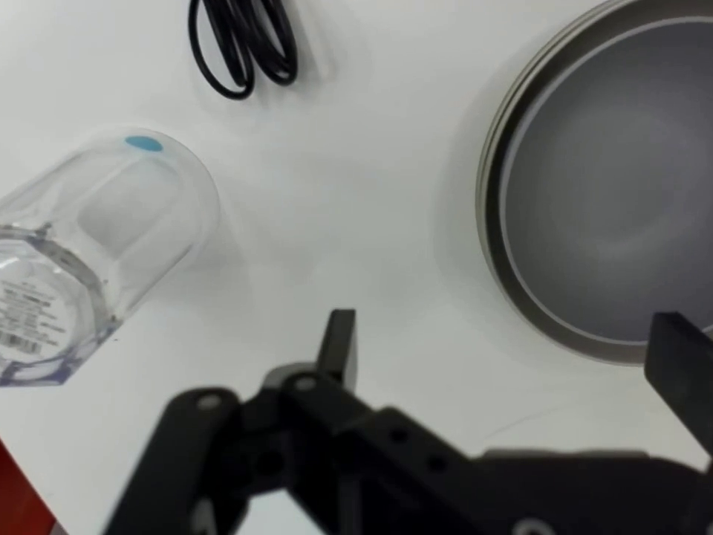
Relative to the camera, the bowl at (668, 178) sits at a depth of 33.5cm.
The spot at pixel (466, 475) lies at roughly 8.0cm from the camera.
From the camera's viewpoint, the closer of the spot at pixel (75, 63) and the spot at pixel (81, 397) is the spot at pixel (75, 63).
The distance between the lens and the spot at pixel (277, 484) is 11.7cm.
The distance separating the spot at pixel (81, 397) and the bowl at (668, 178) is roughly 43.3cm.
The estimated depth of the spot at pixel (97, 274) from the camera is 23.0cm.
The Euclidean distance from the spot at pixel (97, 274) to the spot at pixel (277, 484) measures 14.9cm.
